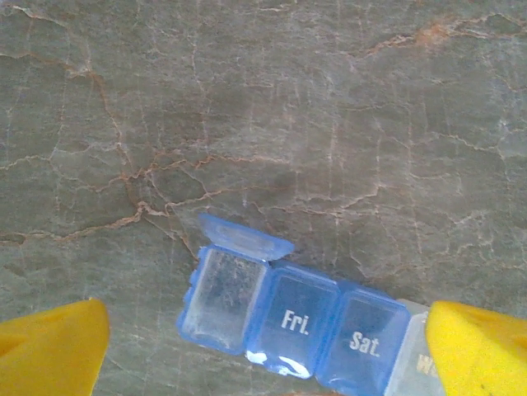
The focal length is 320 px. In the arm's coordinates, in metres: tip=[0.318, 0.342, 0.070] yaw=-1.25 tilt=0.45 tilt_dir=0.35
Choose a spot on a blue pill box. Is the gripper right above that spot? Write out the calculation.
Blue pill box: at (302, 323)
Where the gripper would land: (268, 286)
Offset right in the image ≈ 0.013 m
Offset up in the image ≈ -0.015 m
Image right, in the arm's axes = (cos(yaw), sin(yaw)) = (cos(-1.25), sin(-1.25)) = (0.315, -0.949)
Image up, in the arm's axes = (-sin(yaw), cos(yaw)) = (0.949, 0.315)
Move = offset right * image right + offset up * image up = 0.013 * (0.315, -0.949) + (-0.015) * (0.949, 0.315) = (-0.010, -0.017) m
Goal = tip + move = (0.318, 0.342) + (-0.010, -0.017) = (0.308, 0.325) m
Distance to move = sqrt((-0.010)^2 + (-0.017)^2) = 0.01972 m
Lined up (within 0.02 m)? 0.01972 < 0.02, so yes
